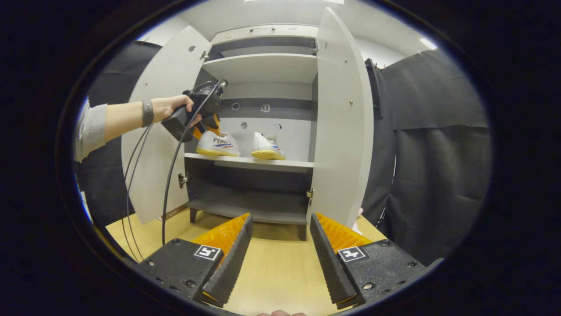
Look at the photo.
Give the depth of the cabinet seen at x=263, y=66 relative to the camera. The camera is 0.47m from the cabinet seen at x=263, y=66.
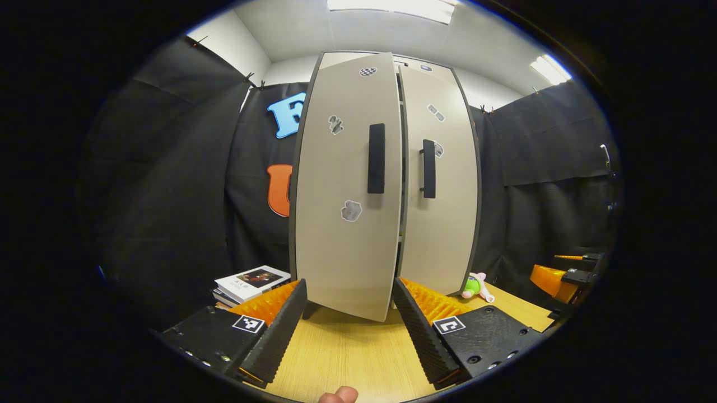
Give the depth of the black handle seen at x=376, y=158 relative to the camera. The camera is 0.32m from the black handle seen at x=376, y=158.
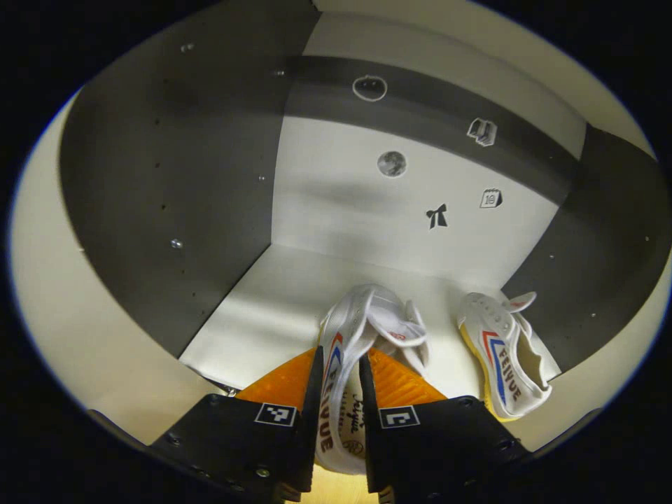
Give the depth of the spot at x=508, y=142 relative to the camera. The camera is 0.22m from the spot at x=508, y=142.
